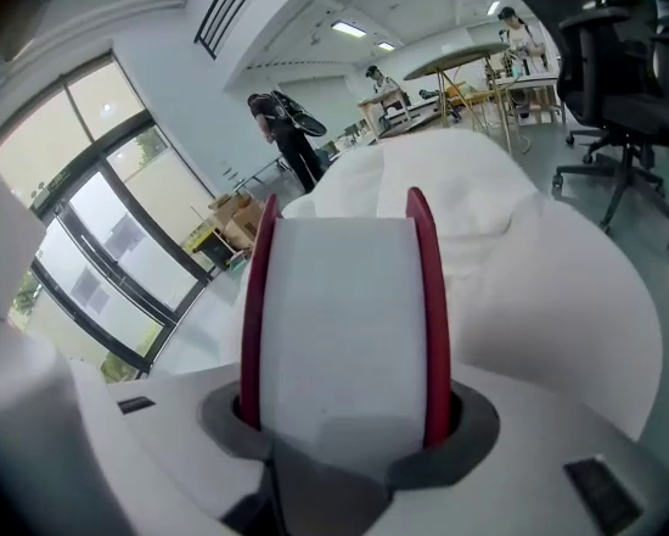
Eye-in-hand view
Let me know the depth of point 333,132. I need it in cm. 414.0
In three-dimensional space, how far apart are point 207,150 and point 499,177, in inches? 128.4
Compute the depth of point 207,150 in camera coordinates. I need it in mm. 2131
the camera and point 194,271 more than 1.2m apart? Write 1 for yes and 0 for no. 1
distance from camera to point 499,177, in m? 0.144
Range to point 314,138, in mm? 3740
